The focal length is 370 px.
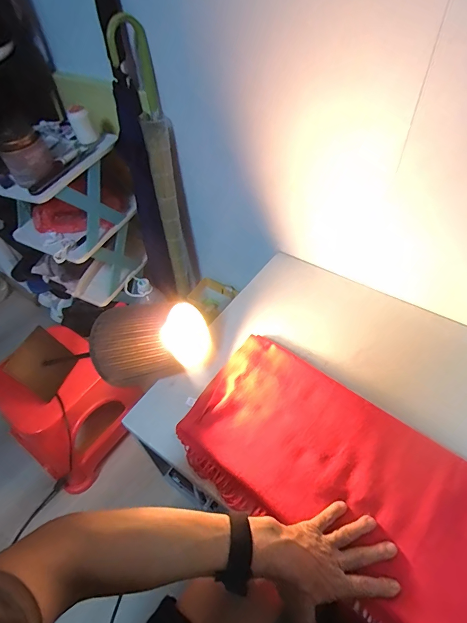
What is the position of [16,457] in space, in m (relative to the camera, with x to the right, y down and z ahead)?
(-0.598, 0.401, 0.984)

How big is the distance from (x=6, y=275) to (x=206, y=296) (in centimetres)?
77.2

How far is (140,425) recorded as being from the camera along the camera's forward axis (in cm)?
58.6

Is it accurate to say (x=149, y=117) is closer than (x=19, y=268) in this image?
Yes

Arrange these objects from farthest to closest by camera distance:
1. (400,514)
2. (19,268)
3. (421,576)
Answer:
1. (19,268)
2. (400,514)
3. (421,576)

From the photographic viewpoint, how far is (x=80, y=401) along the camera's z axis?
0.793 m

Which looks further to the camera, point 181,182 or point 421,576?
point 181,182

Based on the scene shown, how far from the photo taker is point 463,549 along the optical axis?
439 millimetres

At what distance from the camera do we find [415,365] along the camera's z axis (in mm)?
640

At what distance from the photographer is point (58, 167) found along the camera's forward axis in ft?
2.289

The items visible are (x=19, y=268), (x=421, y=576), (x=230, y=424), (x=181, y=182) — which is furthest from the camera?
(x=19, y=268)

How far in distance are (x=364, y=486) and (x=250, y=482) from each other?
0.156 meters

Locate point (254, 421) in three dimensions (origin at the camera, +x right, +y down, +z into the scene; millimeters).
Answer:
(32, 169, 564)

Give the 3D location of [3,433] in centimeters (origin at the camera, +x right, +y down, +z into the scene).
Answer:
(-64.9, 34.4, 100.9)

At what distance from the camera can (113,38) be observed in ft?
1.994

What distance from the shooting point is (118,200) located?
0.818m

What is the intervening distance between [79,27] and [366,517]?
1139mm

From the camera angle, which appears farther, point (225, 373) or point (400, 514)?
point (225, 373)

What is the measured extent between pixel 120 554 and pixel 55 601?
0.180 feet

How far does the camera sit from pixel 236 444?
538 mm

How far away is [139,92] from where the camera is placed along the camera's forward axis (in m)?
0.709

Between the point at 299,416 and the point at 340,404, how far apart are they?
0.067 metres

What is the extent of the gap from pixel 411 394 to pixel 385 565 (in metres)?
0.267
